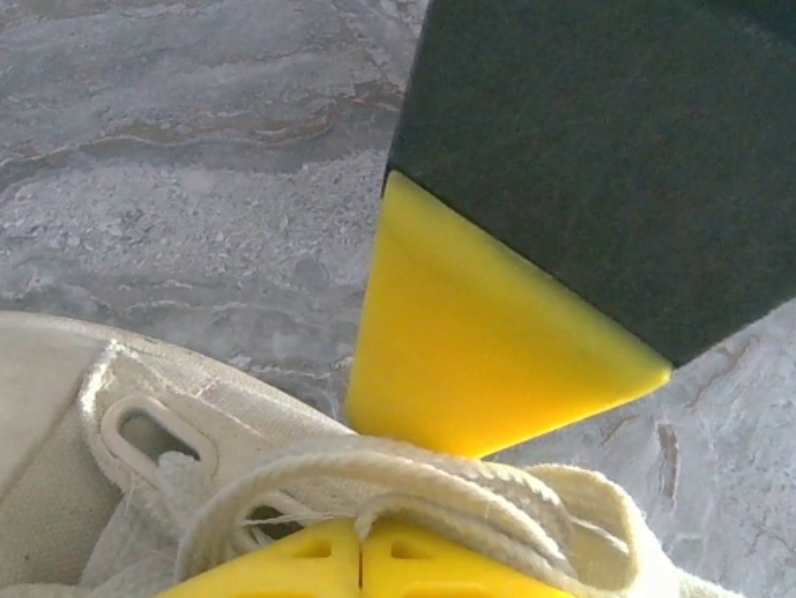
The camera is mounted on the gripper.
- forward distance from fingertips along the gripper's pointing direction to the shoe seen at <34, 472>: 0.7 inches
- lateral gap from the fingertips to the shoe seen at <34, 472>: left: 2.2 inches
